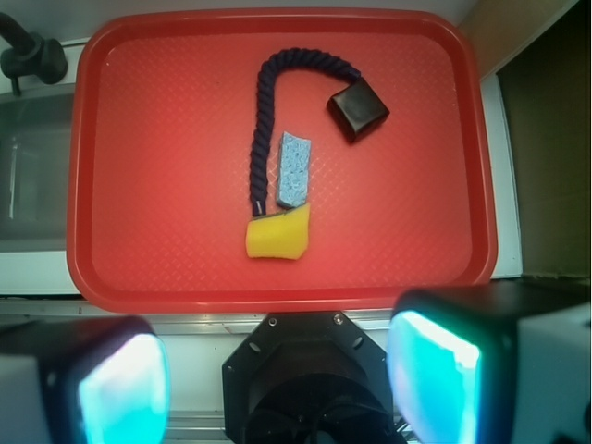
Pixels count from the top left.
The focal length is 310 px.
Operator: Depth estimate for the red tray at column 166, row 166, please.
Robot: The camera is 11.9 inches from the red tray at column 166, row 166.
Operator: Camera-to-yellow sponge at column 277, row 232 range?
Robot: Somewhere near 11.3 inches.
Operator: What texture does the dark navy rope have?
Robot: Twisted strands
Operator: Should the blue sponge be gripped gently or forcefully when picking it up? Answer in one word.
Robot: Gently
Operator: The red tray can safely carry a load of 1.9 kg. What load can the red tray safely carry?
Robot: The red tray can safely carry 1.9 kg.
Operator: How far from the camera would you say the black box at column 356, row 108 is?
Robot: About 11.6 inches.
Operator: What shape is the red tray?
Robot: Rectangle with rounded corners
